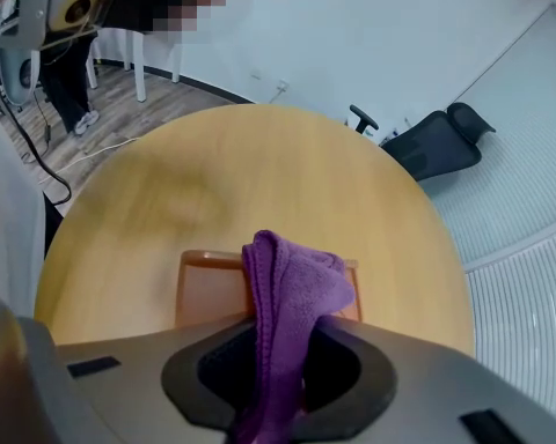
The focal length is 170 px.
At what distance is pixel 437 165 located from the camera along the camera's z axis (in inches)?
27.76

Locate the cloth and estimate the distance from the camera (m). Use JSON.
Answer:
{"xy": [287, 289], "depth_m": 0.080}

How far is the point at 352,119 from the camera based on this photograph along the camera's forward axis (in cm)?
141.0

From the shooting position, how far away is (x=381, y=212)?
348mm

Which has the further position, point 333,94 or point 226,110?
point 333,94

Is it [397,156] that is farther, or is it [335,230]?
[397,156]

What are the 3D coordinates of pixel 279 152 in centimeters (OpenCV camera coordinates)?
(0.2, -12.7, 30.4)

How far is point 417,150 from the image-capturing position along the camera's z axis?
2.770 ft

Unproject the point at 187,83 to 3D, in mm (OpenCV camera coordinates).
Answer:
(-983, -1474, 1483)

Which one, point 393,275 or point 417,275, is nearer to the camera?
point 393,275

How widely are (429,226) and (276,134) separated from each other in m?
0.520

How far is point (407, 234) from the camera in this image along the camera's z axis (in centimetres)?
35.6

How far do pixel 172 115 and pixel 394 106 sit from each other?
74.82 inches

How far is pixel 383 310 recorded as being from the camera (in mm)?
236

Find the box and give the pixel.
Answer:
(206, 291)

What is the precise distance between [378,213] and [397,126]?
1.592 m

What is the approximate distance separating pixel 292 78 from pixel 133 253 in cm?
176.9

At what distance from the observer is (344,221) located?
28.8cm

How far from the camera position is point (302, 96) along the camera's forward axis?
142.0 centimetres
